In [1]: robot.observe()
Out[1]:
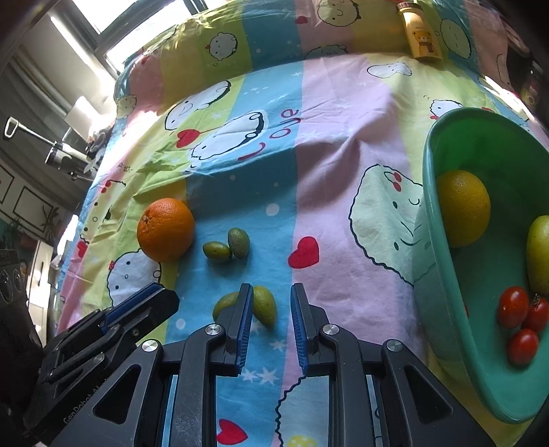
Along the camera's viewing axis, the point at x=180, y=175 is 21.6 cm out.
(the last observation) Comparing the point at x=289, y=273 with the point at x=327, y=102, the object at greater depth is the point at x=327, y=102.
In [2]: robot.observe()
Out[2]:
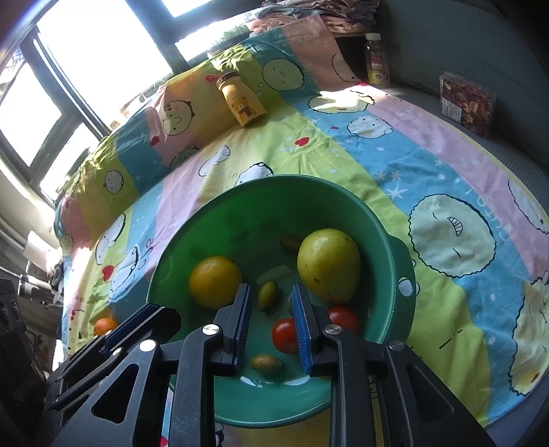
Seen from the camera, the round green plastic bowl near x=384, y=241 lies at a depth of 11.9 cm.
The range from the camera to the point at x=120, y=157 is 46.2 cm.
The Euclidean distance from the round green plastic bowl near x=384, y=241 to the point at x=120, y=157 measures 65.3 cm.
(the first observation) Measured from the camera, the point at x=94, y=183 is 37.7 cm away.
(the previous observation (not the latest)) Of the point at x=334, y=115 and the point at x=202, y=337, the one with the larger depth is the point at x=334, y=115.
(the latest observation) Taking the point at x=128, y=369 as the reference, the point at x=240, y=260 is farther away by 19.3 cm.
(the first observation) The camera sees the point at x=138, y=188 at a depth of 27.7 cm.
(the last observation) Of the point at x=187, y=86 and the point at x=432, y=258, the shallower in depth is the point at x=432, y=258.
